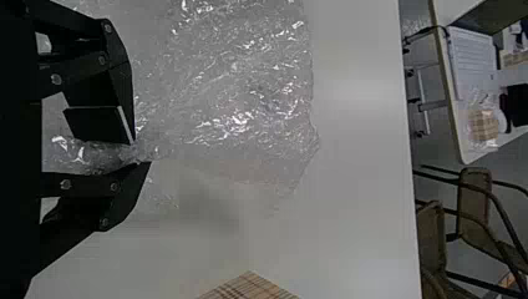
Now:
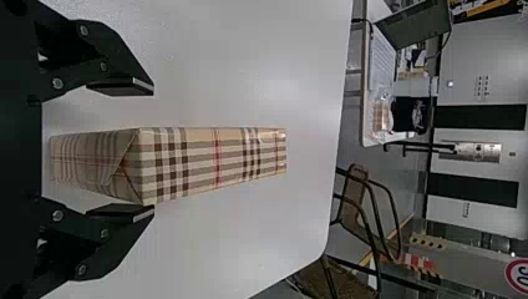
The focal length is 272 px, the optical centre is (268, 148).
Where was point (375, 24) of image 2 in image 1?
[451, 25]
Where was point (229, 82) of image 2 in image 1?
[277, 214]
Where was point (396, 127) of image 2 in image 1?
[514, 123]
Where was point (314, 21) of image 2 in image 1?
[356, 103]
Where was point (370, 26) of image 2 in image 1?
[444, 30]
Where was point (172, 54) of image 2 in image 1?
[223, 222]
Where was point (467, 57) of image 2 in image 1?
out of view
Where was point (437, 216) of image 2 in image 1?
out of view
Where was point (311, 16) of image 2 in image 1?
[352, 101]
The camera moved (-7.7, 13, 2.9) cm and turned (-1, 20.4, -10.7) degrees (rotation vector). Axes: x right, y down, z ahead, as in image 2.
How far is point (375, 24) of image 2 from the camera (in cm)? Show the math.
Same point in image 1: (451, 25)
Lens distortion: small
With the camera's turn undone = (451, 25) rotated by (1, -20.4, 10.7) degrees = (351, 62)
Parallax in y = 62 - 24 = 38 px
Pixels from centre = 62 - 148 = -86 px
Depth = (focal length × move down - pixels from centre × move ahead) / parallax = (272 × 13 - (-86) × 2.9) / 38 = (3536 - (-249.4)) / 38 = 3785.4 / 38 = 99.6 cm
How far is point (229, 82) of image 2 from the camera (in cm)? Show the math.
Same point in image 1: (277, 214)
Lens distortion: small
With the camera's turn undone = (277, 214) rotated by (1, -20.4, 10.7) degrees = (165, 204)
Parallax in y = 204 - 82 = 122 px
Pixels from centre = 204 - 148 = 56 px
Depth = (focal length × move down - pixels from centre × move ahead) / parallax = (272 × 13 - 56 × 2.9) / 122 = (3536 - 162.4) / 122 = 3373.6 / 122 = 27.7 cm
